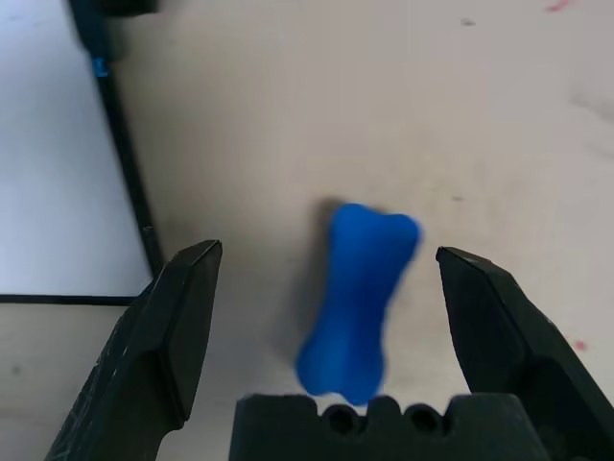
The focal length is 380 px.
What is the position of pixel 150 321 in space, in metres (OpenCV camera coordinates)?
(-0.032, 0.019, 0.079)

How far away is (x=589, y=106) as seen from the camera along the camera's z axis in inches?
5.43

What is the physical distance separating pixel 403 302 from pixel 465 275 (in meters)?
0.033

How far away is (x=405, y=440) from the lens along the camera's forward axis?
0.062 m

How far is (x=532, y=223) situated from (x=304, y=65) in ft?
0.335

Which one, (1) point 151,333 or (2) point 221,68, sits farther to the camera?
(2) point 221,68

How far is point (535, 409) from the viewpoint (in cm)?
8.1

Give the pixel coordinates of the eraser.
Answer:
[360, 299]

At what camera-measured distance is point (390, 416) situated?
6.7 cm

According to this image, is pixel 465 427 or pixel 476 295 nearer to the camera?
pixel 465 427

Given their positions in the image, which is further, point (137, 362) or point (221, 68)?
point (221, 68)

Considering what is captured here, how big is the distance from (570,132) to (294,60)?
10.6 cm

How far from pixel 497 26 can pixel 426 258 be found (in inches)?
3.61

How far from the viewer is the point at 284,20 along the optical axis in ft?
0.467

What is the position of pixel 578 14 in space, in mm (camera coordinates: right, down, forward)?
(104, -81, 140)

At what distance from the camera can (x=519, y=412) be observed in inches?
2.66

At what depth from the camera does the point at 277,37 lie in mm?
142

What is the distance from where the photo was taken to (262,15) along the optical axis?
14.3cm
